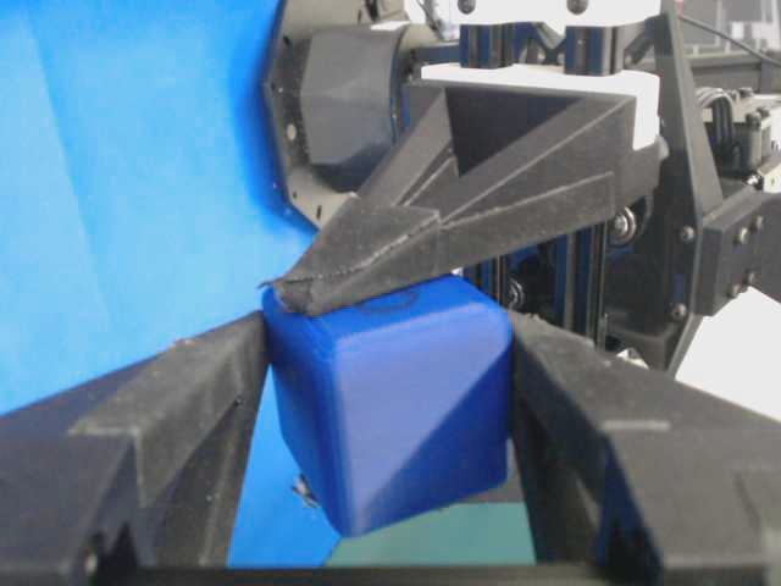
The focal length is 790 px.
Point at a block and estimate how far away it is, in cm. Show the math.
Location: (391, 404)
Opposite edges: (384, 295), (404, 519)
Size in the image = √((404 - 384)² + (519 - 295)²) = 225 px
Actual size ≈ 3.9 cm
Depth = focal length × actual size / size in the image = 790 × 3.9 / 225 = 13.7 cm
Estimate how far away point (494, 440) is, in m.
0.140
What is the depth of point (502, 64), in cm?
20.4
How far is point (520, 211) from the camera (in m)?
0.160
